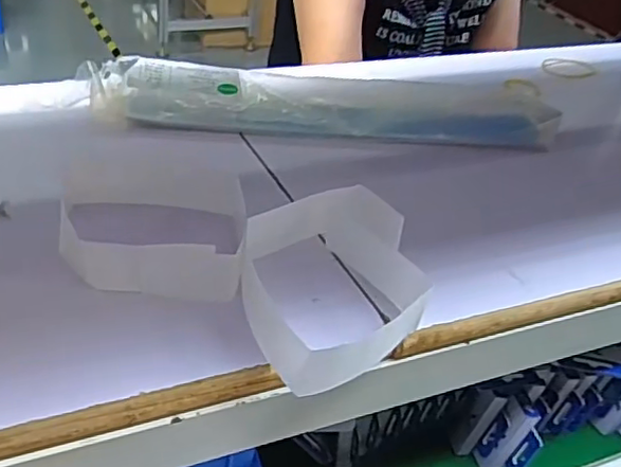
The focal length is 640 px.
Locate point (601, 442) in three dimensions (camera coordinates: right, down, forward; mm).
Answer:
(249, 183, 574)

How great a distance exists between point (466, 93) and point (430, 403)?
23.9 cm

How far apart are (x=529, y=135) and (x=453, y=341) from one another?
225 mm

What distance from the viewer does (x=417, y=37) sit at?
1006 mm

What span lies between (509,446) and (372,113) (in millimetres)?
275

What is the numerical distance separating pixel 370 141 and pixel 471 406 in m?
0.227

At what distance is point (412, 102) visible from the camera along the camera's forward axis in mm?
482

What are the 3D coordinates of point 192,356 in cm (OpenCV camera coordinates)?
(-5.3, 5.4, 27.2)

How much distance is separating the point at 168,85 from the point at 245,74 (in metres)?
0.063

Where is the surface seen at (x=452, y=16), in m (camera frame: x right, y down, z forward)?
(0.209, -0.326, 1.033)

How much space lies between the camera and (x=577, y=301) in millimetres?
353

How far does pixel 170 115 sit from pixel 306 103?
3.89 inches

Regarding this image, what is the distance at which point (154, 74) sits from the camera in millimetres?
446

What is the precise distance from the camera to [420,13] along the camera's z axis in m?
1.002

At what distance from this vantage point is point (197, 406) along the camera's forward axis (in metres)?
0.262

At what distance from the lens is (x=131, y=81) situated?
1.401 ft

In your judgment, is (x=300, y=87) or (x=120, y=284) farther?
(x=300, y=87)

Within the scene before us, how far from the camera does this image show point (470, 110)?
48.9 centimetres

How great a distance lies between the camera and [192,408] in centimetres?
26.1

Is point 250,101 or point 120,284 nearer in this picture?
point 120,284
